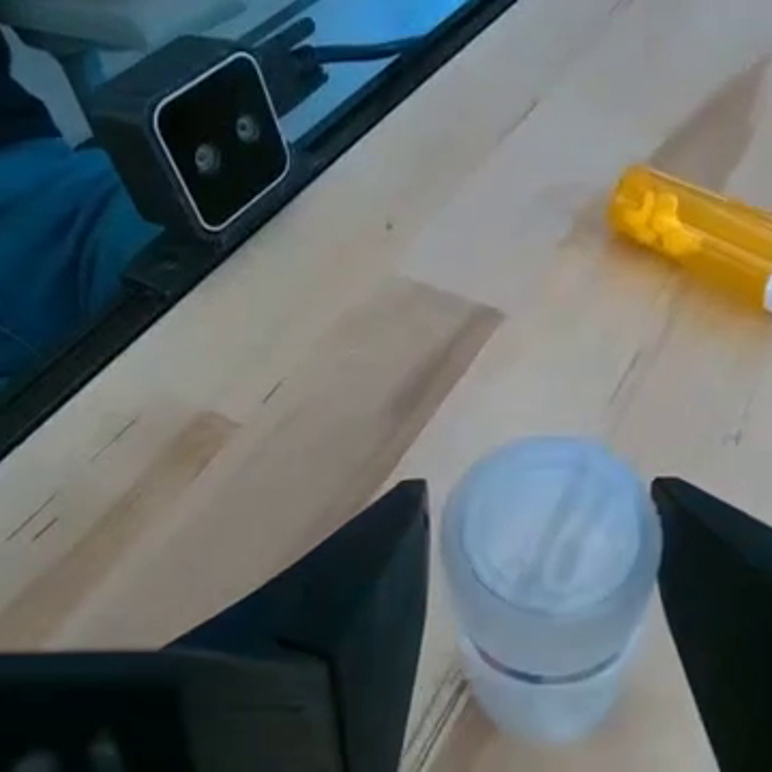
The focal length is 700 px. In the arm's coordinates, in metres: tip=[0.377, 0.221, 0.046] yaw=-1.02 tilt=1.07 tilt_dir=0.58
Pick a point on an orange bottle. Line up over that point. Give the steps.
Orange bottle: at (755, 254)
Going straight down, the gripper lands at: (552, 505)
Error right in the picture: about 0.064 m
Error up in the picture: about 0.099 m
Picture right, in the arm's axes = (cos(yaw), sin(yaw)) = (cos(-1.02), sin(-1.02)) = (0.523, -0.852)
Picture up, in the arm's axes = (-sin(yaw), cos(yaw)) = (0.852, 0.523)
Move = error right * picture right + error up * picture up = 0.064 * (0.523, -0.852) + 0.099 * (0.852, 0.523) = (0.118, -0.003) m
Target = tip + move = (0.377, 0.221) + (0.118, -0.003) = (0.495, 0.218) m
Distance to move = sqrt(0.118^2 + (-0.003)^2) = 0.118 m
Already lined up (within 0.02 m)? 0.118 >= 0.02, so no
